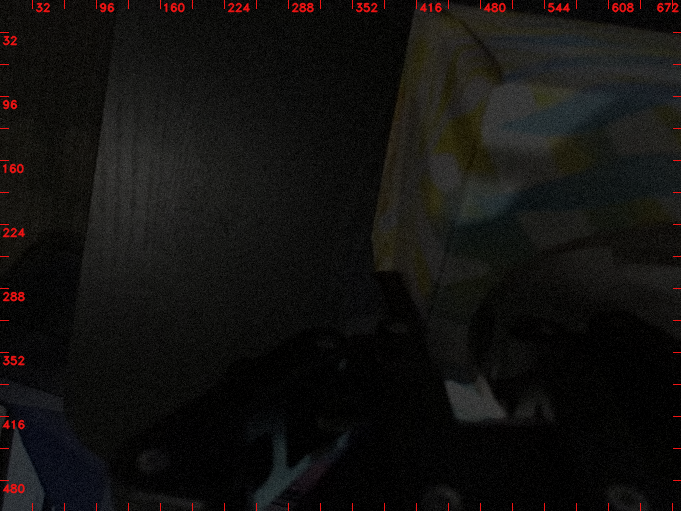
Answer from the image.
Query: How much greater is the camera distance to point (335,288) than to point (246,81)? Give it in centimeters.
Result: 6.8 cm farther.
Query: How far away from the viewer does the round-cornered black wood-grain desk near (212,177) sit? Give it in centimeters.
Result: Looks like 39.0 cm.
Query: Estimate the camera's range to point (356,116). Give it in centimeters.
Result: Approximately 37.5 cm.
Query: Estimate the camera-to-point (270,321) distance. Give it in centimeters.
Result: Estimated at 44.2 cm.
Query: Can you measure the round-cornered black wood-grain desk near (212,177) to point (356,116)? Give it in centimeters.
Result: I get 11.6 cm.
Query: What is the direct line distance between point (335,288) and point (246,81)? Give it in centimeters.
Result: My estimate is 17.6 cm.
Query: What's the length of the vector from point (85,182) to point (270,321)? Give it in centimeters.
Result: Approximately 88.5 cm.
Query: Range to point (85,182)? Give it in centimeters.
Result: It's roughly 113.4 cm from the lens.
